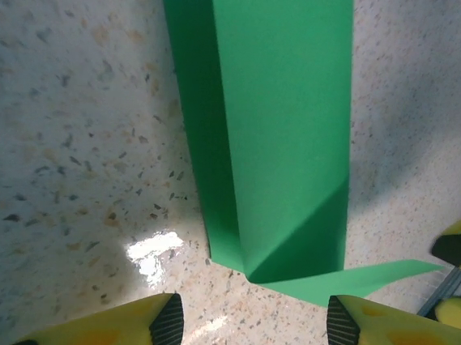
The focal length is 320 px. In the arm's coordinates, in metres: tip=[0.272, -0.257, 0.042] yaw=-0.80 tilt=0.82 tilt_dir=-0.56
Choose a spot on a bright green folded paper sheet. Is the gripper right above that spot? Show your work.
Bright green folded paper sheet: at (274, 121)
Spot straight below the gripper: (191, 270)
Offset right in the image: about 0.025 m
Offset up in the image: about 0.051 m
Image right, in the arm's axes = (cos(yaw), sin(yaw)) = (cos(-0.80), sin(-0.80)) = (0.697, -0.717)
Image up, in the arm's axes = (-sin(yaw), cos(yaw)) = (0.717, 0.697)
Move = offset right * image right + offset up * image up = 0.025 * (0.697, -0.717) + 0.051 * (0.717, 0.697) = (0.054, 0.018) m
New position = tip + move = (0.272, -0.257) + (0.054, 0.018) = (0.326, -0.239) m
Distance to move = sqrt(0.054^2 + 0.018^2) = 0.057 m
Lined up (within 0.02 m)? 0.057 >= 0.02, so no
